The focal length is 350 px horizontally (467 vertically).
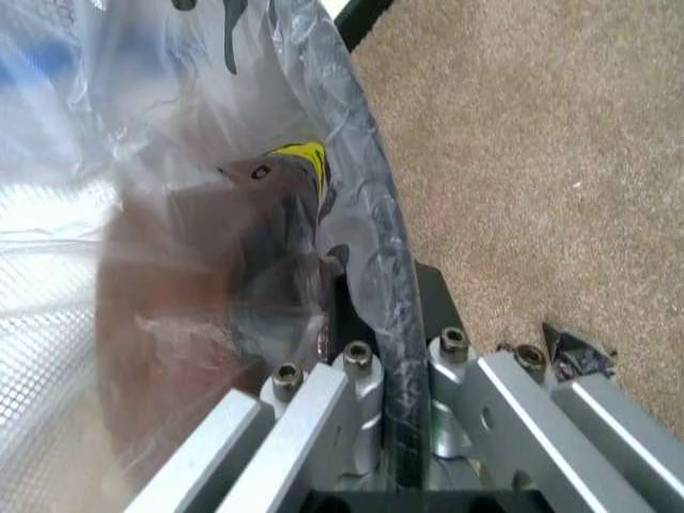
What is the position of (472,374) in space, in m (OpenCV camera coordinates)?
(0.032, 0.020, 0.082)

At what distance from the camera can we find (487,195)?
0.39 metres

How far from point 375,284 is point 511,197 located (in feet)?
1.12

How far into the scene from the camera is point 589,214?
34.5 cm

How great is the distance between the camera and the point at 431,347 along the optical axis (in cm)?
9.4

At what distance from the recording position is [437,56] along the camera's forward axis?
1.438 ft

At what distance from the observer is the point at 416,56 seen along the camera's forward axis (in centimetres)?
44.9

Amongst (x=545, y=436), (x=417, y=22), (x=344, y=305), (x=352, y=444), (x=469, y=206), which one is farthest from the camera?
(x=417, y=22)

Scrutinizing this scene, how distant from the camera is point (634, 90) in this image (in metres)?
0.35

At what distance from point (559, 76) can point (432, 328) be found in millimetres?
388

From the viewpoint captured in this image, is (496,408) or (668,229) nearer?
(496,408)

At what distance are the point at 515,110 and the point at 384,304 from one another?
0.38m

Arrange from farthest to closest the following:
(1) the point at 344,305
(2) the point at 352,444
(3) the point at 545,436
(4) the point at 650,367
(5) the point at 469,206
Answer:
(5) the point at 469,206
(4) the point at 650,367
(1) the point at 344,305
(2) the point at 352,444
(3) the point at 545,436

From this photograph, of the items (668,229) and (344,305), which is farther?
(668,229)

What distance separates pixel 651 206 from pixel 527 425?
37.4 centimetres

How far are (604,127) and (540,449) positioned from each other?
39.6 centimetres

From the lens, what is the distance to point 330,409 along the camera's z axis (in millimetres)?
73

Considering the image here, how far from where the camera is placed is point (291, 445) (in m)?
0.07

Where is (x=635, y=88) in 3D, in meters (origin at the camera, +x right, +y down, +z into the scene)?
(0.299, -0.130, 0.346)

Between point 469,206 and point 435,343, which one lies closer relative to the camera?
point 435,343

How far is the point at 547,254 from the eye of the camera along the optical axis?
355 mm

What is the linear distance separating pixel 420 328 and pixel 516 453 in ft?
0.10

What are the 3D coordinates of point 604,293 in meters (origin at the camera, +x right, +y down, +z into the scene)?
(0.255, 0.024, 0.330)
